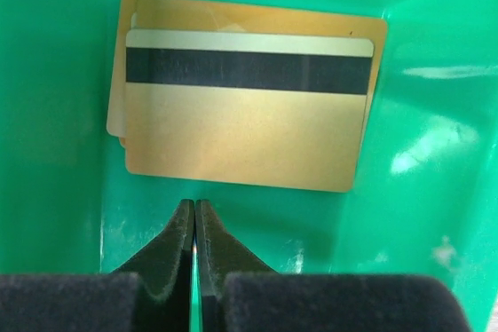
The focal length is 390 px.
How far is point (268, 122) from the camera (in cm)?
13.8
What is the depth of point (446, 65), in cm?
8.6
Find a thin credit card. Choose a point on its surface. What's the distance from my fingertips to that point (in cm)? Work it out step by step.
Where the fingertips would meet: pixel (194, 206), depth ≈ 15.0 cm
Thin credit card: pixel (248, 100), depth ≈ 13.7 cm
Forward = object depth - fingertip depth = 13.7 - 15.0 = -1.3 cm
Right of the fingertips ≈ 1.9 cm
Down from the fingertips ≈ -3.9 cm
Straight-line distance = √(forward² + right² + down²) = √((-1.3)² + 1.9² + (-3.9)²) = 4.5 cm
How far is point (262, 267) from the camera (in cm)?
8.3
